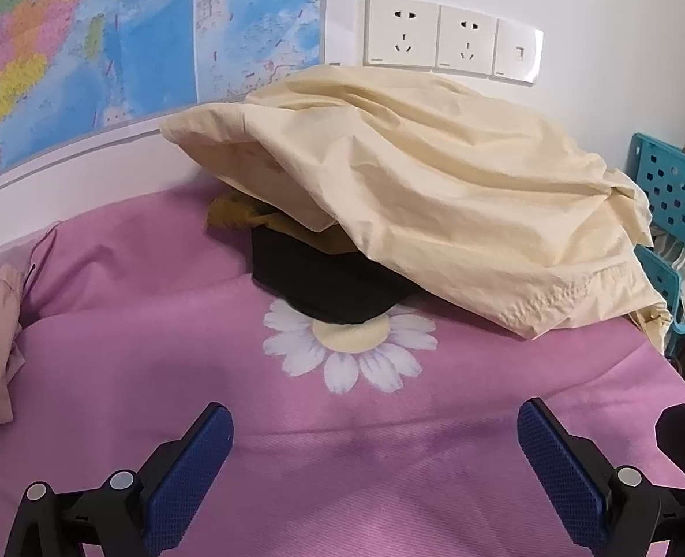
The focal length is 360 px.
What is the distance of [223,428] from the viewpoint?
0.335 feet

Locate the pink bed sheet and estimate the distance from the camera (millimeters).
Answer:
(316,509), 112 millimeters

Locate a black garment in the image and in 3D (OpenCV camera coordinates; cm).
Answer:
(322, 284), at (-1.1, 0.3, 19.3)

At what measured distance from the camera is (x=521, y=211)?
166 millimetres

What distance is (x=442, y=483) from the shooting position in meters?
0.12

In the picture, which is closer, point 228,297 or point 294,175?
point 294,175

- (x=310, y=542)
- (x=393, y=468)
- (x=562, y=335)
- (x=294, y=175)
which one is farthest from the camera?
(x=562, y=335)

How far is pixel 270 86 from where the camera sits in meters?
0.18

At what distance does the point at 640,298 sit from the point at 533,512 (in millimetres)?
174

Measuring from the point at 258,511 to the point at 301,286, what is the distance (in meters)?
0.12

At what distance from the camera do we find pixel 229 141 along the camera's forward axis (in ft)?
0.51

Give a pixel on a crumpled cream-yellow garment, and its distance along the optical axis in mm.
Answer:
(431, 203), 157 mm

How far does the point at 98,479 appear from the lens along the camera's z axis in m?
0.11

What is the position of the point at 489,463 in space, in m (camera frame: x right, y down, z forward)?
(0.059, 0.075, 0.123)

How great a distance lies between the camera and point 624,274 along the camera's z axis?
7.26 inches

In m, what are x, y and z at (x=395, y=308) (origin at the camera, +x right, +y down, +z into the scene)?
(0.029, 0.017, 0.195)

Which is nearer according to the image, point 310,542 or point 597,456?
point 597,456

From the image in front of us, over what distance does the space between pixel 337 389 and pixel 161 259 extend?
0.556 ft

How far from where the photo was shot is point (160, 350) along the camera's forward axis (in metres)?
0.17

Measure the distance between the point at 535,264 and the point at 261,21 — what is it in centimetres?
22.6
